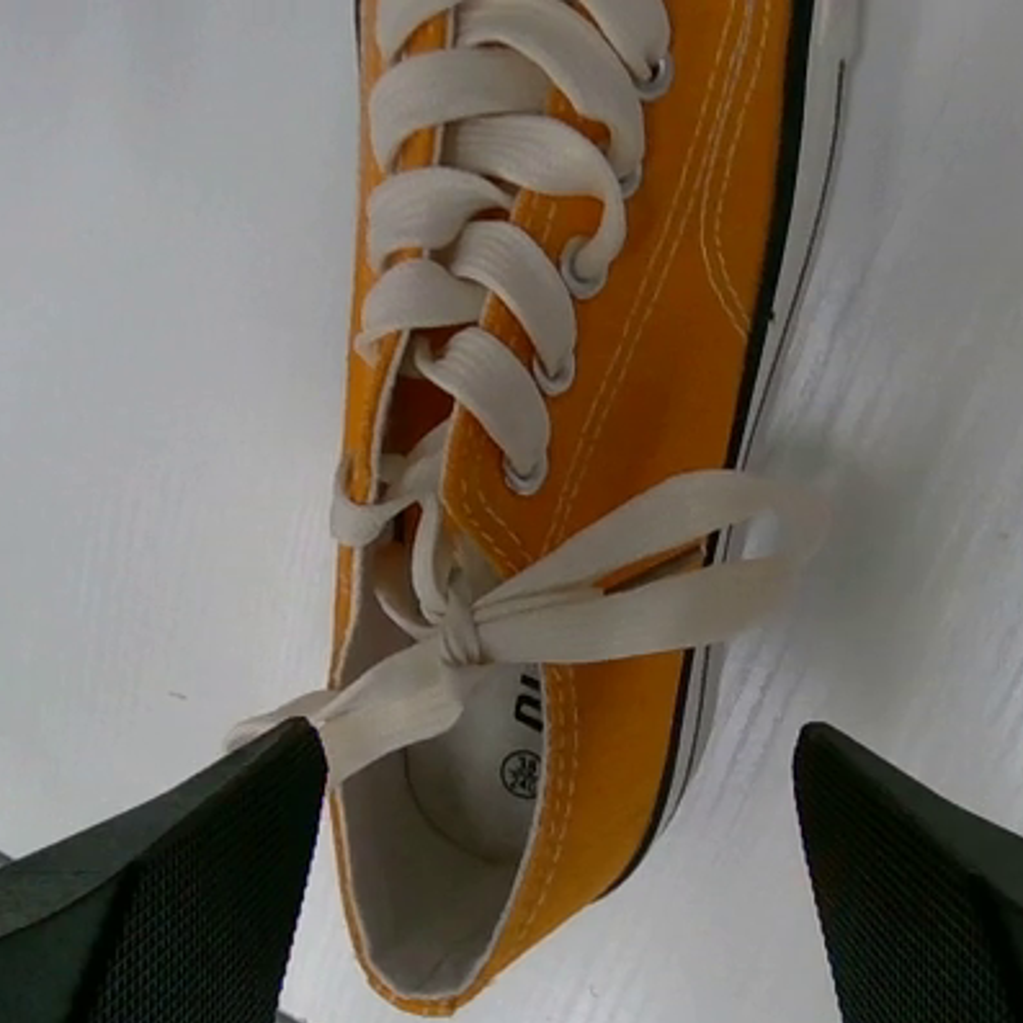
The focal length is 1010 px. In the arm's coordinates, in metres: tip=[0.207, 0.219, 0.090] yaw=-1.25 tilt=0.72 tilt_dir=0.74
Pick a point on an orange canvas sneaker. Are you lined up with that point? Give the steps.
Orange canvas sneaker: pixel (599, 173)
Where the gripper would land if lowered straight down: (609, 685)
Error right in the image ≈ -0.001 m
Error up in the image ≈ 0.083 m
Image right, in the arm's axes = (cos(yaw), sin(yaw)) = (cos(-1.25), sin(-1.25)) = (0.315, -0.949)
Image up, in the arm's axes = (-sin(yaw), cos(yaw)) = (0.949, 0.315)
Move = error right × image right + error up × image up = -0.001 × (0.315, -0.949) + 0.083 × (0.949, 0.315) = (0.078, 0.027) m
Target = tip + move = (0.207, 0.219) + (0.078, 0.027) = (0.285, 0.246) m
Length of the move = √(0.078² + 0.027²) = 0.083 m
Lined up (within 0.02 m)? 0.083 ≥ 0.02, so no
